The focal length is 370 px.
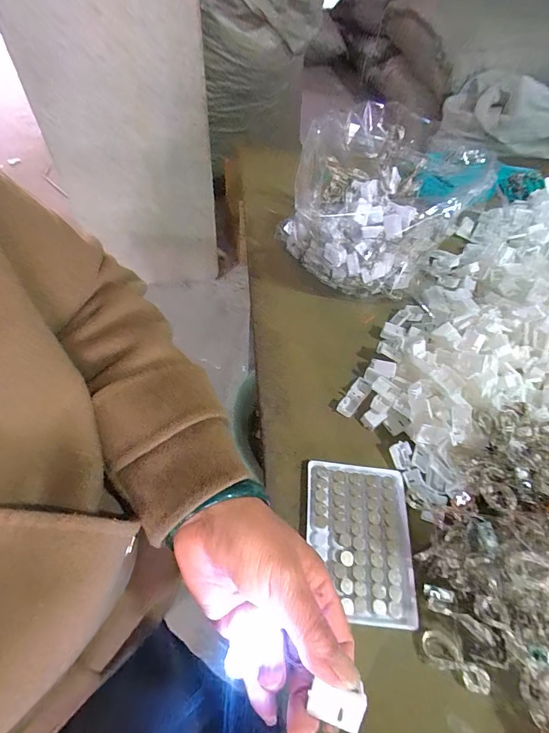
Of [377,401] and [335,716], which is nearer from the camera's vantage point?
[335,716]

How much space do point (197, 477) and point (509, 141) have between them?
6.112ft

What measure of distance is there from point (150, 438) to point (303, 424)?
19.4 cm

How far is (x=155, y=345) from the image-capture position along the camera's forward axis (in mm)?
278

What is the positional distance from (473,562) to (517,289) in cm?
34.2

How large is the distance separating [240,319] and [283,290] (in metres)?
0.90

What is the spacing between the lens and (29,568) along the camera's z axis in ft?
0.58

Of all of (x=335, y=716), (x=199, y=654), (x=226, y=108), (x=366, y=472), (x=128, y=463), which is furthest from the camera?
(x=226, y=108)

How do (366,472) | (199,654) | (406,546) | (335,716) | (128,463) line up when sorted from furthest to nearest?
(199,654)
(366,472)
(406,546)
(128,463)
(335,716)

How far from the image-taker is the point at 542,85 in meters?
1.41

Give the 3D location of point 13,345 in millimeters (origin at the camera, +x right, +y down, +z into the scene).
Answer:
(-134, -11, 190)

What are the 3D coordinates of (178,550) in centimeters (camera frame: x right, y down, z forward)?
(-5.8, 11.1, 22.4)

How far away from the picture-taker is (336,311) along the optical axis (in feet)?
1.60

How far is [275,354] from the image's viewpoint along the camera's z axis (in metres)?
0.45

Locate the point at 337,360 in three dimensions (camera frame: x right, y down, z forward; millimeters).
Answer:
(77, -7, 450)

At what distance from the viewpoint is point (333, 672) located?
0.610 ft

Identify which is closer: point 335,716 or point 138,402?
point 335,716

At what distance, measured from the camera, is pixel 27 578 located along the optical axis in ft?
0.57

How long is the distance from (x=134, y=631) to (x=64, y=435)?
22.0 centimetres

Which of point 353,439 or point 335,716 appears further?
point 353,439

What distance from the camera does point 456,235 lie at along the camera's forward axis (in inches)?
23.02

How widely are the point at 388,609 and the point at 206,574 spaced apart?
170mm

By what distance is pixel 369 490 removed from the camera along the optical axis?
0.35m
